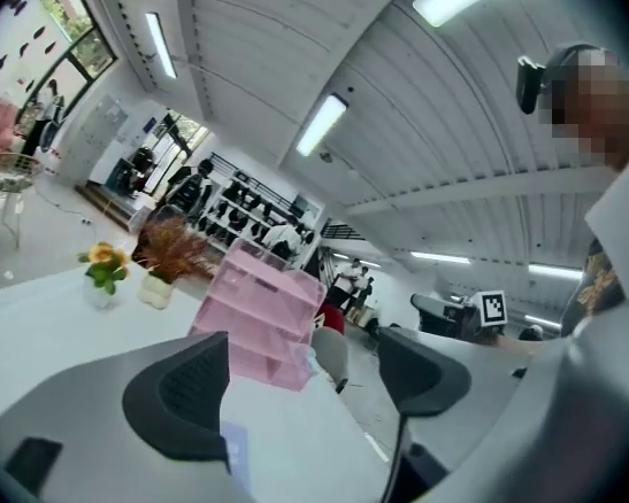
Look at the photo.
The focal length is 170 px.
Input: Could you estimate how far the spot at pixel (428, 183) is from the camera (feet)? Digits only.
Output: 6.7
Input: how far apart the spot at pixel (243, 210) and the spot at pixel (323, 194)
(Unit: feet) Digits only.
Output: 6.2
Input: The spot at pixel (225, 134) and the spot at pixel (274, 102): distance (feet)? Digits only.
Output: 5.7
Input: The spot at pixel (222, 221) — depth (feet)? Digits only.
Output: 9.1
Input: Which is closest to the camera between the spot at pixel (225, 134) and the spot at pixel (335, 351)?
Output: spot at pixel (335, 351)
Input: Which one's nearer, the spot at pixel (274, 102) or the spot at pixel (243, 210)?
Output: spot at pixel (274, 102)
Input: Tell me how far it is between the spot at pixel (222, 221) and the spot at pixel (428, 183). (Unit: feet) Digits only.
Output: 10.6
